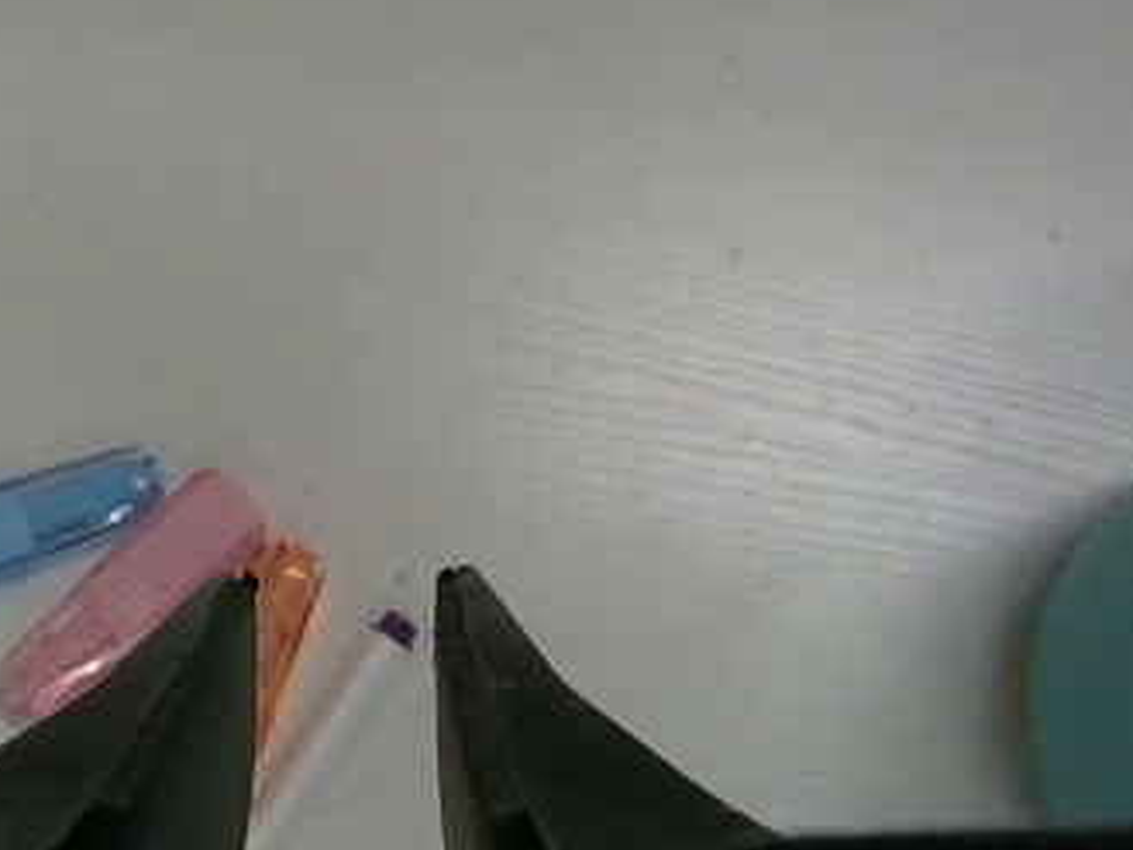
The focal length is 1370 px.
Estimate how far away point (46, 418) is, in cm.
38.6
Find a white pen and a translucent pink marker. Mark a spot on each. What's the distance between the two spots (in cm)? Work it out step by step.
White pen: pixel (304, 755), depth ≈ 35.1 cm
Translucent pink marker: pixel (204, 531), depth ≈ 36.2 cm
Difference in the image plane ≈ 6.3 cm
Depth difference = 36.2 − 35.1 = 1.1 cm
Total distance = √(difference in the image plane² + depth difference²) = √(6.3² + 1.1²) = 6.4 cm
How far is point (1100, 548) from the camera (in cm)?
30.9
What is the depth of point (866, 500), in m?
0.364
